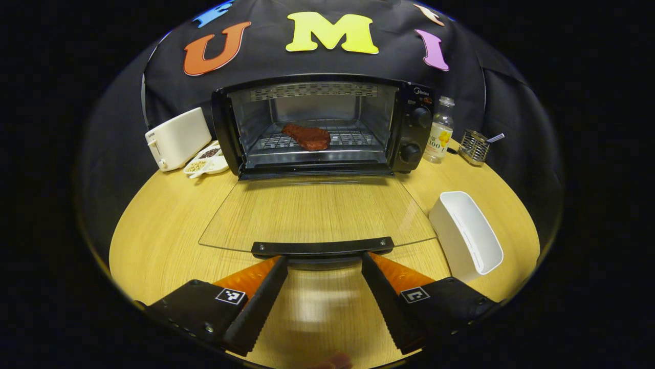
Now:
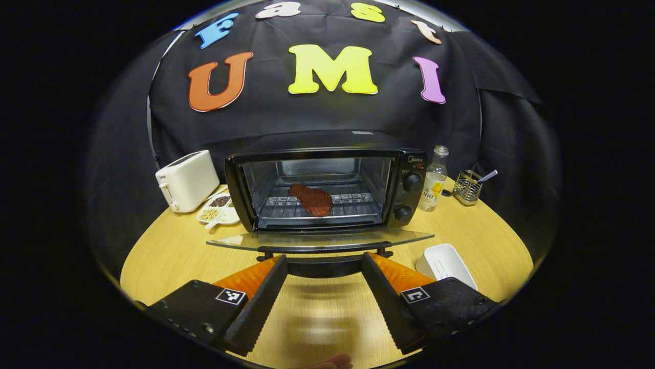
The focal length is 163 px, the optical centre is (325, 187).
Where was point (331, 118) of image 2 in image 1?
[330, 72]
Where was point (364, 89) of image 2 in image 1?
[365, 49]
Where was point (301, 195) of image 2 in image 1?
[295, 132]
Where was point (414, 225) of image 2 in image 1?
[421, 174]
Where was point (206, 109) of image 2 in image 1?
[201, 72]
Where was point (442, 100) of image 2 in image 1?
[445, 68]
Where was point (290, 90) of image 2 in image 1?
[288, 48]
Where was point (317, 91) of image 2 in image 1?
[315, 49]
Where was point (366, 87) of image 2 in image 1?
[366, 47]
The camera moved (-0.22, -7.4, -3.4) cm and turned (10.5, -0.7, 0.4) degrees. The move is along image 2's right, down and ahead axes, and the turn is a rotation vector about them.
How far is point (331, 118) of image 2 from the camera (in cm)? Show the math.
In image 1: (330, 72)
Lens distortion: too large to triangulate
Depth by eye ≈ 51.3 cm
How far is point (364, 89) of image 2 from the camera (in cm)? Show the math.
In image 1: (365, 49)
Lens distortion: too large to triangulate
Depth by eye ≈ 47.4 cm
